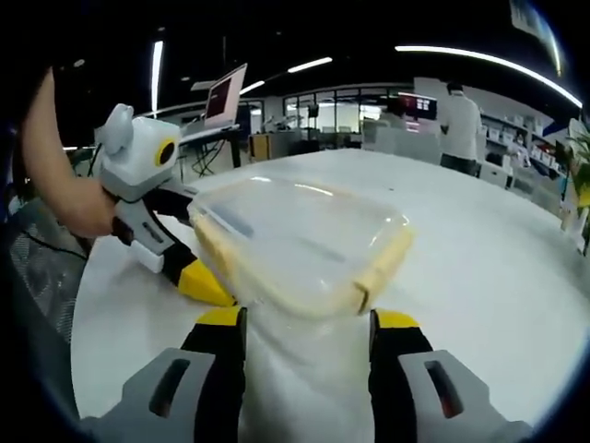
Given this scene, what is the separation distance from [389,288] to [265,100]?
21.700ft

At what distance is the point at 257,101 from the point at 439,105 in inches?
205.56

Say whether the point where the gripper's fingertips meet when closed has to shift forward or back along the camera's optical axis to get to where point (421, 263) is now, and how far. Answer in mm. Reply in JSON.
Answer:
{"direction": "forward", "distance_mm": 55}

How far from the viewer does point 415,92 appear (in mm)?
3648

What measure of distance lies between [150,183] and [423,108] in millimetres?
3362

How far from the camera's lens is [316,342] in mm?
119

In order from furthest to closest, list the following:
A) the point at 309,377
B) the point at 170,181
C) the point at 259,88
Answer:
the point at 259,88
the point at 170,181
the point at 309,377

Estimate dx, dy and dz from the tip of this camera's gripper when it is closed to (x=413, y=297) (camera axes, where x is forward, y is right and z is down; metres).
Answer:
(0.017, 0.087, 0.009)

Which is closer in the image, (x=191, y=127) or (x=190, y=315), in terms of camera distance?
(x=190, y=315)

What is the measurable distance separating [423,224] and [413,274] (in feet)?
0.40

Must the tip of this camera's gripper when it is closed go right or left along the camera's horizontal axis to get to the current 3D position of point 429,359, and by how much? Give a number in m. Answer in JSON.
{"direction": "right", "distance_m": 0.036}

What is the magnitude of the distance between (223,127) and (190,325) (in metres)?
0.63

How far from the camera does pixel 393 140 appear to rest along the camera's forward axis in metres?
1.12

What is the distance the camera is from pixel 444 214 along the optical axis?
0.28 meters

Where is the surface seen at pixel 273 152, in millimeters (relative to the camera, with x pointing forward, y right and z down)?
(4756, -745, -1843)

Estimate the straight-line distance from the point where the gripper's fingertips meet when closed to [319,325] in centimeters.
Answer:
1.9

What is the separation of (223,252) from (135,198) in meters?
0.10

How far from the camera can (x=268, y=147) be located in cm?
467.2

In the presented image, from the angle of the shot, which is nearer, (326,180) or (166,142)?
(166,142)

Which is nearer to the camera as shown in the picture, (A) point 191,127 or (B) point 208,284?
(B) point 208,284

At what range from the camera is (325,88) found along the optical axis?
15.786ft

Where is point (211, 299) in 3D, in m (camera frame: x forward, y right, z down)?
(0.139, -0.074, 0.061)

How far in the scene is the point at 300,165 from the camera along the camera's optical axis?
2.031 feet

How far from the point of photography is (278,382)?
0.302ft

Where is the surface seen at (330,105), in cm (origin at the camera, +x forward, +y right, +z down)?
(501.4, 83.1, -353.0)

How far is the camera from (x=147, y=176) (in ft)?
0.41

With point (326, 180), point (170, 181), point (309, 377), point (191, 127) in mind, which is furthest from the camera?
point (191, 127)
